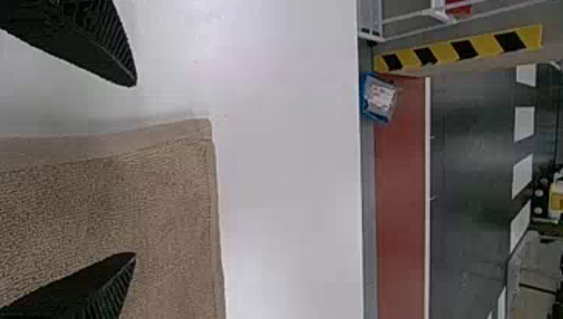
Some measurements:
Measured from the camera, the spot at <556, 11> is 145.8 cm away.
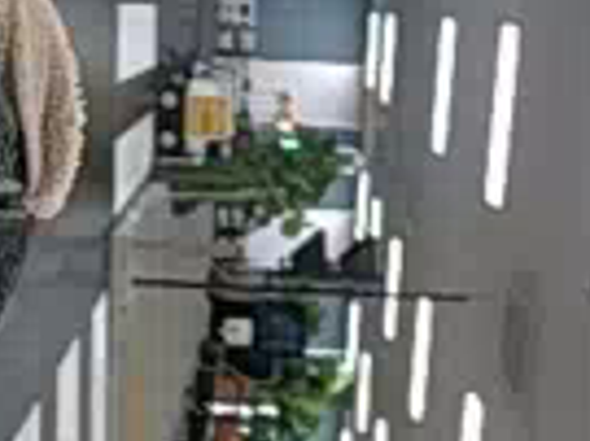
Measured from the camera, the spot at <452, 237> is 828.1 cm away.
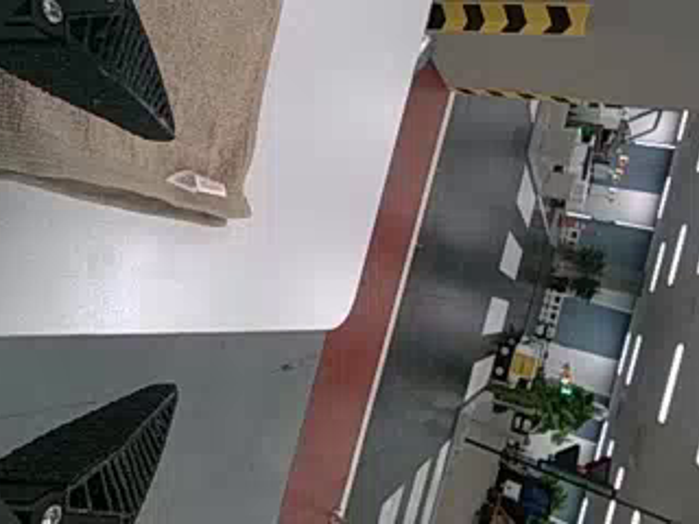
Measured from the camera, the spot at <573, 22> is 197.7 cm away.
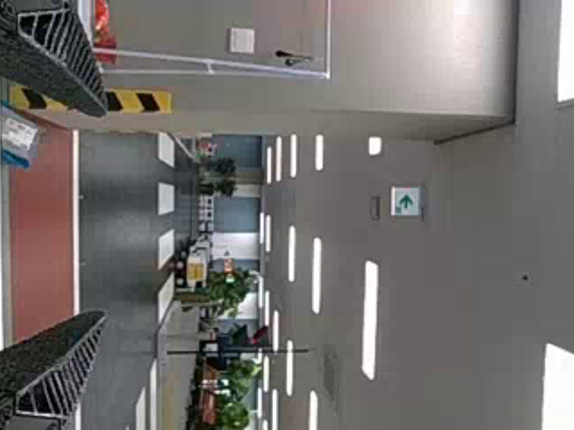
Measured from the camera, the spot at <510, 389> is 228.3 cm away.
